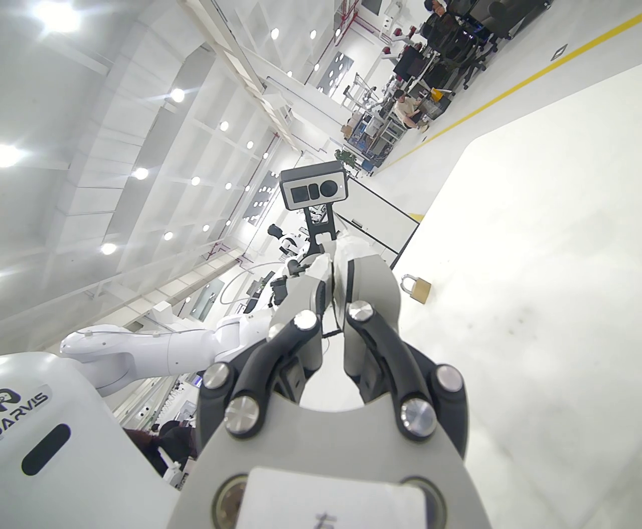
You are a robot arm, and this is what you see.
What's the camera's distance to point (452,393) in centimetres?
6.1 cm

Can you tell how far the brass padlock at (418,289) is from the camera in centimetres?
46.8 cm

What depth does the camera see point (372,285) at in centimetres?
9.6 cm

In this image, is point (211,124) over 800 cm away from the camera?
no

